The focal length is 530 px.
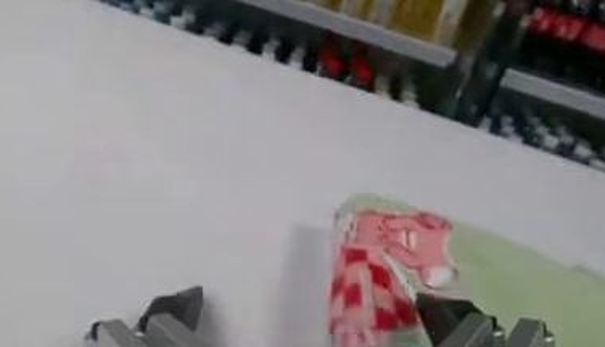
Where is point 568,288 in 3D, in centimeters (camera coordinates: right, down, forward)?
(16.4, 7.1, 33.3)

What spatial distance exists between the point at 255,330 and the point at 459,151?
0.31 meters

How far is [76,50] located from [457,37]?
978 millimetres

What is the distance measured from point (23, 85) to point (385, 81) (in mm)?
1143

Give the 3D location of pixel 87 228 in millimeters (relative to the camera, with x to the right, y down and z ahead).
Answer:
(-104, 27, 252)

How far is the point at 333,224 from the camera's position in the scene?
1.054 feet

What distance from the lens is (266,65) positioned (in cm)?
52.2

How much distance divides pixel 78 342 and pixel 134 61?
11.38 inches

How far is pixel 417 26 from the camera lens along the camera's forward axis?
1222mm

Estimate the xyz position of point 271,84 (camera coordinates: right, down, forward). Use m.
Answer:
(-0.029, -0.081, 0.485)

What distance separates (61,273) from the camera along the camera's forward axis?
0.22 meters

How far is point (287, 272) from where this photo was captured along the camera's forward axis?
270mm

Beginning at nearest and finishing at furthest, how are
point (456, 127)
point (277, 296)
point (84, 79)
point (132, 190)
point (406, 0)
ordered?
point (277, 296)
point (132, 190)
point (84, 79)
point (456, 127)
point (406, 0)

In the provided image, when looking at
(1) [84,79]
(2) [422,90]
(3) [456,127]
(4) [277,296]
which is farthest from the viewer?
(2) [422,90]

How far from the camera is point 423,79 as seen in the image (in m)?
1.39

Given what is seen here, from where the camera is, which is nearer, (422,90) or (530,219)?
(530,219)

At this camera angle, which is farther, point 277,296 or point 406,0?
point 406,0

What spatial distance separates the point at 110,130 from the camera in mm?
334

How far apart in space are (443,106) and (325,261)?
990 millimetres

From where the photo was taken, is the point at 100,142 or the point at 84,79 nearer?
the point at 100,142

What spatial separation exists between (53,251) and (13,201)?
0.133 ft

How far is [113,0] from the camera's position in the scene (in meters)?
1.31

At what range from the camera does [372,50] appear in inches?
56.06
